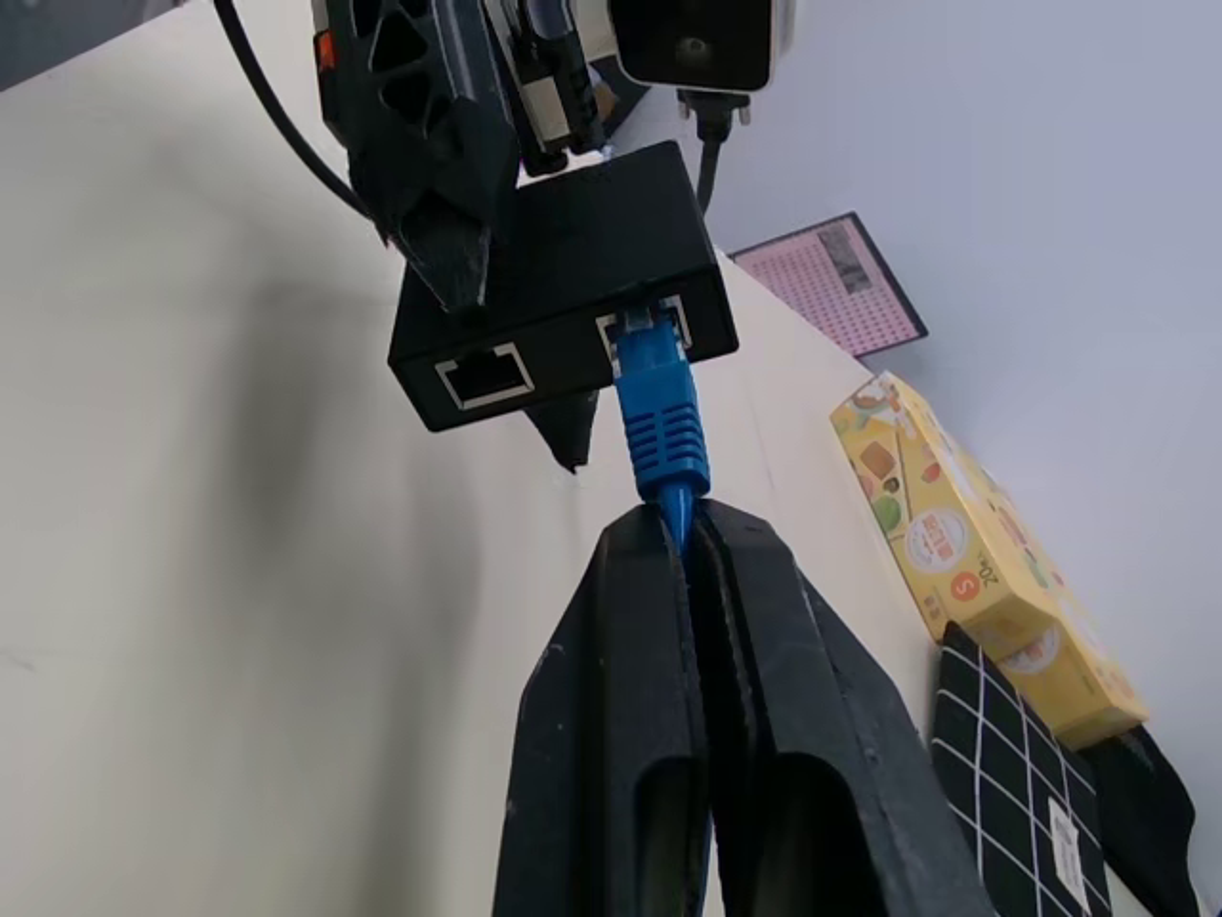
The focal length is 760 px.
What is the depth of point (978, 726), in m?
0.401
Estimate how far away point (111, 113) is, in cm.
26.2
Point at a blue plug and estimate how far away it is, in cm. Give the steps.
Location: (657, 405)
Edges: (627, 437), (700, 422)
Size in pixels = √((700 − 627)² + (437 − 422)²) = 75 px
Physical size ≈ 1.0 cm
Depth = focal length × physical size / size in pixels = 760 × 1.0 / 75 = 10.1 cm
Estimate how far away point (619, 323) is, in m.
0.133
